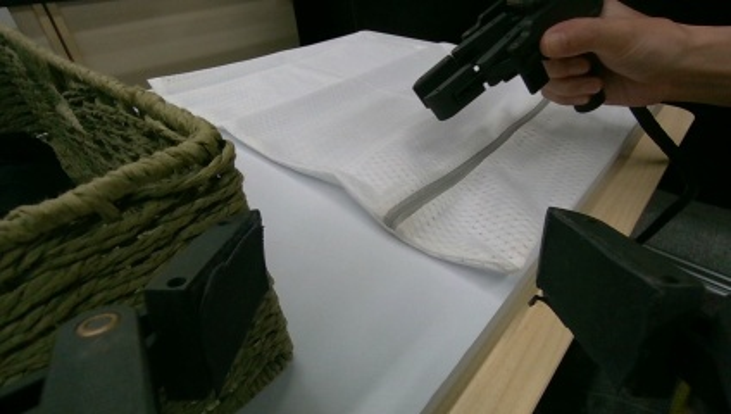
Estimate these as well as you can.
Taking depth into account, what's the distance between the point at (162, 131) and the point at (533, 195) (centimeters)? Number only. 24.9
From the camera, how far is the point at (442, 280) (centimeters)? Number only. 22.0
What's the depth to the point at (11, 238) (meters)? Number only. 0.074
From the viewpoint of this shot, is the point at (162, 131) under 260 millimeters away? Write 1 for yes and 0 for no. 1
